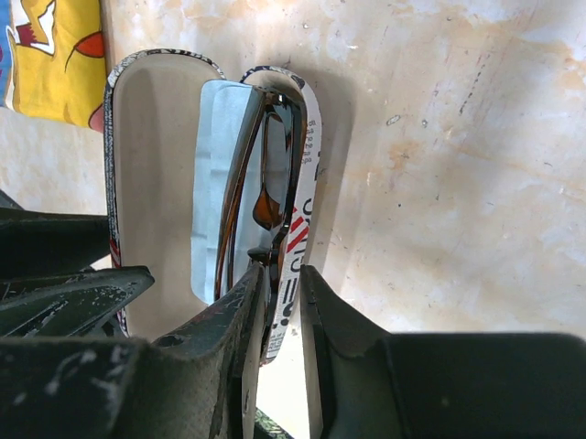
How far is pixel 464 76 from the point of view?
0.131 meters

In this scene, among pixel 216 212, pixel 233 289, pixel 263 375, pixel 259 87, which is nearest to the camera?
pixel 233 289

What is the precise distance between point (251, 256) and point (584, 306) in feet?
0.441

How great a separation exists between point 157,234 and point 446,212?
0.138m

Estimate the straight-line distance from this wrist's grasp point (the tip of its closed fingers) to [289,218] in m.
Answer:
0.023

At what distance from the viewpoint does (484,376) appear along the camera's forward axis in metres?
0.032

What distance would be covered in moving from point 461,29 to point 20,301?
19.3 cm

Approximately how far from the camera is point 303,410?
233mm

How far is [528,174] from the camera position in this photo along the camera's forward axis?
0.127 meters

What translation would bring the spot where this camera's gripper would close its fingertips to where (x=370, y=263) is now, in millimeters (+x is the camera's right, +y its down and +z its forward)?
(41, 0, 26)

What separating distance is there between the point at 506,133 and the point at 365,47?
0.065 metres

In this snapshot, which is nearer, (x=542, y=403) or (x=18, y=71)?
(x=542, y=403)

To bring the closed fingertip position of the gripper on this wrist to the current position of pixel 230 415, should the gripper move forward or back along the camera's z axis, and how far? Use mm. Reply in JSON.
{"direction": "back", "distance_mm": 84}

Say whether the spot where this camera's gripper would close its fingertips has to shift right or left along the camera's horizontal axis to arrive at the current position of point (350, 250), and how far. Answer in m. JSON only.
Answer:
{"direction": "right", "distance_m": 0.032}

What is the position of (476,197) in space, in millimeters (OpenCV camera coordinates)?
(72, -10, 139)

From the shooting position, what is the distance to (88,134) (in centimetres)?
30.0

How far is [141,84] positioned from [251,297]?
102 millimetres

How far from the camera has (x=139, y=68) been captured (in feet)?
0.466

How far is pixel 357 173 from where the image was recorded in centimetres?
16.6

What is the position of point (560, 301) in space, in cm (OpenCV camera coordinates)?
(9.9, 2.9, 13.2)

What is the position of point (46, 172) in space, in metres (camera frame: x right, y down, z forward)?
(-0.258, -0.052, 0.371)

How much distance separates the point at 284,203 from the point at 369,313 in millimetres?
73

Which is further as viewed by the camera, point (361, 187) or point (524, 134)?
point (361, 187)

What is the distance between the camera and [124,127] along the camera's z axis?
14.8cm

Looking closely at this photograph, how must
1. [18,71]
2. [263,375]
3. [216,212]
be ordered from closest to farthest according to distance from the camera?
[216,212], [263,375], [18,71]

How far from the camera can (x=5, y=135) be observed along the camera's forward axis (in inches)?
16.12
